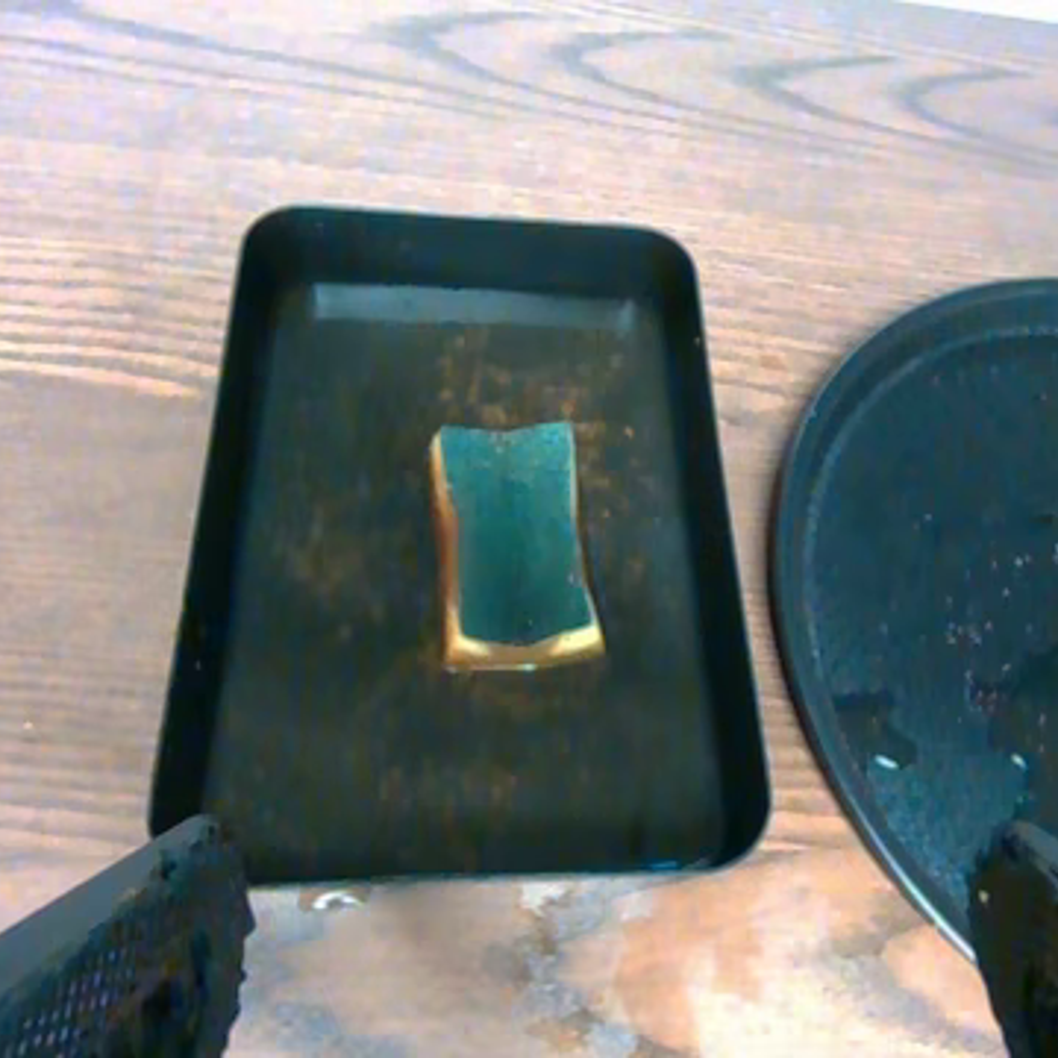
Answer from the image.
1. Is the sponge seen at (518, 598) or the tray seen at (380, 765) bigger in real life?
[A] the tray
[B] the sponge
A
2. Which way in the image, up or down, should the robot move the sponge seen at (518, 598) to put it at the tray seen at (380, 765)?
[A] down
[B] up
A
